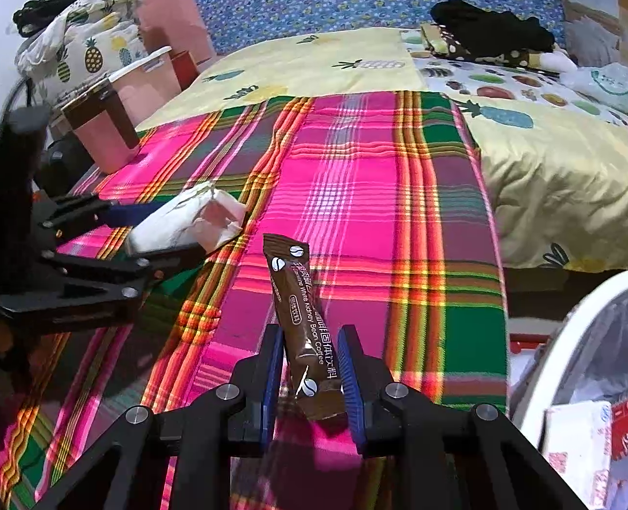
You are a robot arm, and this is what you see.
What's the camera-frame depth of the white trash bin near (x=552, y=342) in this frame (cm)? Somewhere near 10.9 centimetres.
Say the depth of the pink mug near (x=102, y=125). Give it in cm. I'd estimate 30.8 centimetres.
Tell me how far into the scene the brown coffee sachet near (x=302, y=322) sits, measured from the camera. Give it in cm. 11.7 centimetres, roughly.
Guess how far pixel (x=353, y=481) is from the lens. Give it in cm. Somewhere near 10.0 centimetres.
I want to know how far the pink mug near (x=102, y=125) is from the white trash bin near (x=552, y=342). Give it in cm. Estimated: 50.4 centimetres.
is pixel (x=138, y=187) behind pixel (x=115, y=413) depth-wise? Yes
